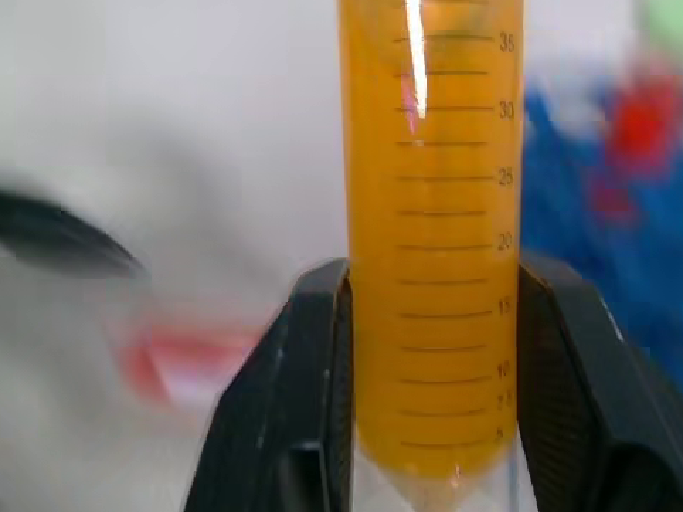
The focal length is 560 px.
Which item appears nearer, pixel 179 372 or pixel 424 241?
pixel 424 241

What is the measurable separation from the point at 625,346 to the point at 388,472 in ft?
0.15

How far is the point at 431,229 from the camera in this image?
3.08 inches

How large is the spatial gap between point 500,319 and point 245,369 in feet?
0.13

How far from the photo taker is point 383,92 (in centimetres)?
7.7

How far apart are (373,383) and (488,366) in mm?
18

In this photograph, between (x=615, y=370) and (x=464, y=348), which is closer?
(x=615, y=370)

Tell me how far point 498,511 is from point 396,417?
0.03m

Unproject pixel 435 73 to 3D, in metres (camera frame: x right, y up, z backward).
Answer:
(0.013, 0.025, -0.074)

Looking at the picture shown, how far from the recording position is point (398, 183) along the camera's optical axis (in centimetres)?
7.9

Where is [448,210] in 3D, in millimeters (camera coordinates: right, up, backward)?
(15, 6, -77)

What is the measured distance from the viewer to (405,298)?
0.08 meters

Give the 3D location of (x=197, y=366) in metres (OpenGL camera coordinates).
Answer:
(-0.058, -0.044, -0.230)

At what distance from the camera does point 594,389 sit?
59mm

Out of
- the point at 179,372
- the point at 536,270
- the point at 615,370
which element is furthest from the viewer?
the point at 179,372

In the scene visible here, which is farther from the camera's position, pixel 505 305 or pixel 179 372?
pixel 179 372

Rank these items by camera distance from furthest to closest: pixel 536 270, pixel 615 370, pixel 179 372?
pixel 179 372 → pixel 536 270 → pixel 615 370

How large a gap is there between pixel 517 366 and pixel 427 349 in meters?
0.02

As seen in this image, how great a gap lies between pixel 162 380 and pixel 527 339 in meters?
0.18

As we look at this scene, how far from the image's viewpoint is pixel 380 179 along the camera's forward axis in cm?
8.0

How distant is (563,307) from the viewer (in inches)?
2.85

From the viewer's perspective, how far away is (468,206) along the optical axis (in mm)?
77

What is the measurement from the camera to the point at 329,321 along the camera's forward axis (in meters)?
0.07
